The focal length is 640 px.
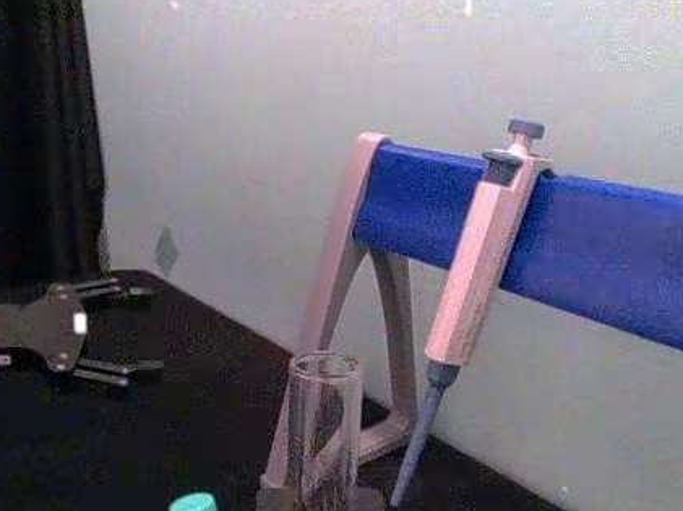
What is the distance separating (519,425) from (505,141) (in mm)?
229

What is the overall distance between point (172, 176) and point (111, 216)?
0.774 feet

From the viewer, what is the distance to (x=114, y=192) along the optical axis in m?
1.021

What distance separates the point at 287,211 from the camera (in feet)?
2.324

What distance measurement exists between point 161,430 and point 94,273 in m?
0.582

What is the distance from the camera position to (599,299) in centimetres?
33.1

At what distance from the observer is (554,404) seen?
0.506 m

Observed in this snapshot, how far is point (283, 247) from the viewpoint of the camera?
2.375 ft

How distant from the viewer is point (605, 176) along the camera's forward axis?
1.479ft

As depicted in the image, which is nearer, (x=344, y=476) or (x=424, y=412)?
(x=344, y=476)

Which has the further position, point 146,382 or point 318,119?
point 318,119

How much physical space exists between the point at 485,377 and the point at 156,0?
2.041ft

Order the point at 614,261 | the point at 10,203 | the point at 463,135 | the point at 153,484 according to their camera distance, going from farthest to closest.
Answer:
the point at 10,203, the point at 463,135, the point at 153,484, the point at 614,261

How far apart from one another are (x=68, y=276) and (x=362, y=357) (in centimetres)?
62.2

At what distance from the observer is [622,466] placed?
473mm

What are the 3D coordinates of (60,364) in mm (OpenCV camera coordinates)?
(-189, 73, 412)

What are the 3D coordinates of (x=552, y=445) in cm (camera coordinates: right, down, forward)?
(16.7, 15.1, 51.1)

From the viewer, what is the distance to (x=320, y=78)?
635mm

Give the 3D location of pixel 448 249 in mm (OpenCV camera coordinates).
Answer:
(65, -3, 399)

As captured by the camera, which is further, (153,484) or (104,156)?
(104,156)

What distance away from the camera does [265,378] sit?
67.5 cm

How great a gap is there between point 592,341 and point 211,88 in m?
0.519

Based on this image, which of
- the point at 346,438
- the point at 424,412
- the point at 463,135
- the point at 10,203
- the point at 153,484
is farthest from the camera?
the point at 10,203
